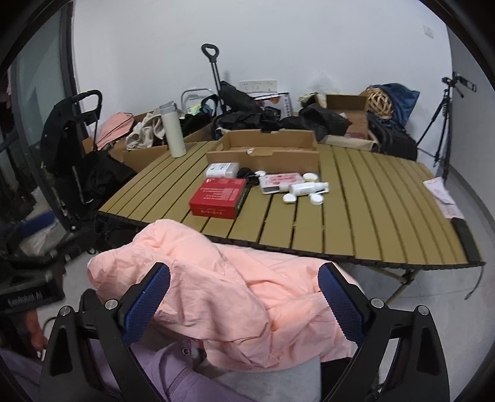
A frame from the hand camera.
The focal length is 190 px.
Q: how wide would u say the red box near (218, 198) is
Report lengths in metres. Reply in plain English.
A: To fit around the red box near (218, 198), the fingers should spread 0.115 metres.
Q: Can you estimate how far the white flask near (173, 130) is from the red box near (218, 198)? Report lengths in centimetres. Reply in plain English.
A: Straight-line distance, the red box near (218, 198) to the white flask near (173, 130): 42.6 centimetres.
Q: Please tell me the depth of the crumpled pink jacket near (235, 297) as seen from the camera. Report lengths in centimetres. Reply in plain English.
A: The crumpled pink jacket near (235, 297) sits 16.7 centimetres from the camera.
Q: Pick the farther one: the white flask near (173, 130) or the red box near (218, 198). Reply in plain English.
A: Of the white flask near (173, 130) and the red box near (218, 198), the camera is farther from the white flask.
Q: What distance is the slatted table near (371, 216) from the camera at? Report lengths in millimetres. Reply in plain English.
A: The slatted table near (371, 216) lies at roughly 349 millimetres from the camera.
